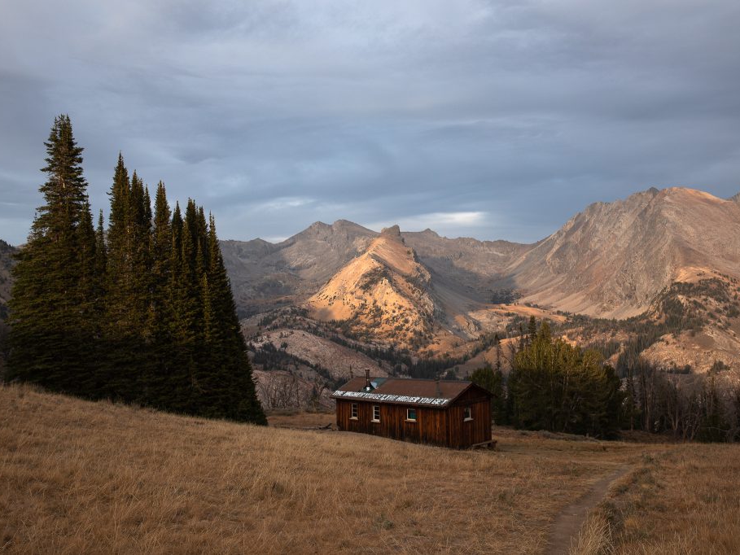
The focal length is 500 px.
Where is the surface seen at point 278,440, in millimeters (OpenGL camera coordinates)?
(-5074, -9049, -27604)

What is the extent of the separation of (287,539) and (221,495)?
3812 millimetres

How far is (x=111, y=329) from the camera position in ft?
138

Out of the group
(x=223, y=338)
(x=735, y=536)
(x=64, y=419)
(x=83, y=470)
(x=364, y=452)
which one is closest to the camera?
(x=735, y=536)

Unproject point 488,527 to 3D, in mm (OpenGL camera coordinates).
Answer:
(3318, -6976, -13746)

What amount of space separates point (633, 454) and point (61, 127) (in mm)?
55147

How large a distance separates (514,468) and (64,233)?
38.1m

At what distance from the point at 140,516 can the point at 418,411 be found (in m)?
35.1

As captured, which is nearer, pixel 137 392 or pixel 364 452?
pixel 364 452

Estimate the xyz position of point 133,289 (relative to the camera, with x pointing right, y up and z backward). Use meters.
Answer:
(-20.56, -1.04, -43.64)

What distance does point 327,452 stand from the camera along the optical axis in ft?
84.6

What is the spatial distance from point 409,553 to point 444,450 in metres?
26.9

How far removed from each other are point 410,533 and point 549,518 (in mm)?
5037

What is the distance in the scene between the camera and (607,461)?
3644cm

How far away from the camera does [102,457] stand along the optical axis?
16231 millimetres

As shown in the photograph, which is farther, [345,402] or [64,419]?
[345,402]

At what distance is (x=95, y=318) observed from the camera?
41621 millimetres

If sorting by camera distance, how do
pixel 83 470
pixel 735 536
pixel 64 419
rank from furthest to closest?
pixel 64 419 → pixel 83 470 → pixel 735 536

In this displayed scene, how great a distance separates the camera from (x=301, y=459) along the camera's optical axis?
22.2 m

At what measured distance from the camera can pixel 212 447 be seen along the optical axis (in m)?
22.0

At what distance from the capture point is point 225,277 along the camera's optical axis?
196 ft

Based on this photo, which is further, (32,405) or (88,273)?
(88,273)

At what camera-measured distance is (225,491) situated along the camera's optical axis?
14936 millimetres
